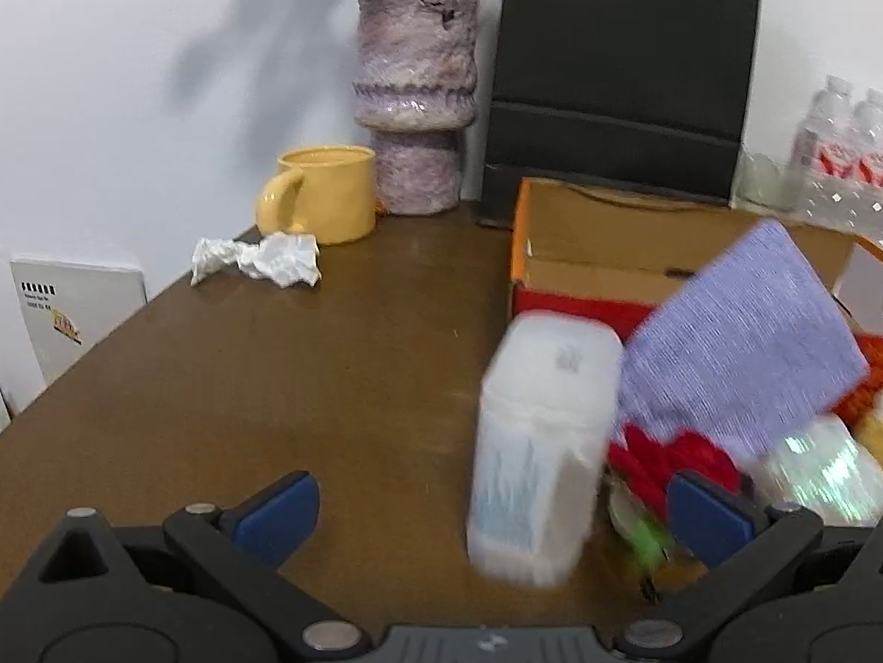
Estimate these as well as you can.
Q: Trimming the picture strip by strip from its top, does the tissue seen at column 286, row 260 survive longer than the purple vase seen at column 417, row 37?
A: yes
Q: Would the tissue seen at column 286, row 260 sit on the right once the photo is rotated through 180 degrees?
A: yes
